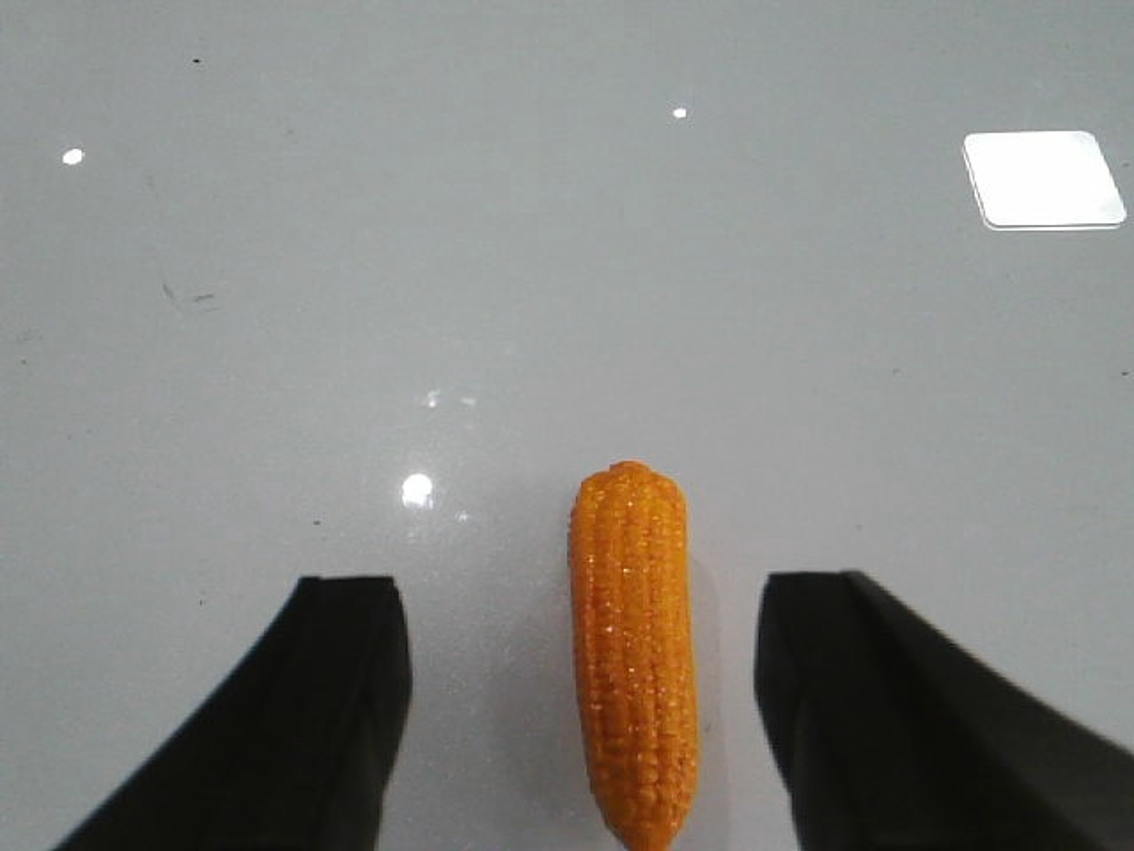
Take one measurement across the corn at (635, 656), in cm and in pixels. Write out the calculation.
Real size ≈ 4.1 cm
Edges: (574, 660), (691, 653)
Apparent size = √((691 - 574)² + (660 - 653)²) = 117 px
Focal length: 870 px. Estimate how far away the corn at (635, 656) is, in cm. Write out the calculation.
Distance = focal length × real size / apparent size = 870 × 4.1 / 117 = 30.5 cm
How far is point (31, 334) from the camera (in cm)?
46.3
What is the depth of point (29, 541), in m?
0.390
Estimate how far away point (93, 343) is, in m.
0.456
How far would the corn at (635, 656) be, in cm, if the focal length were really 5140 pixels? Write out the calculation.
Distance = focal length × real size / apparent size = 5140 × 4.1 / 117 = 180.1 cm
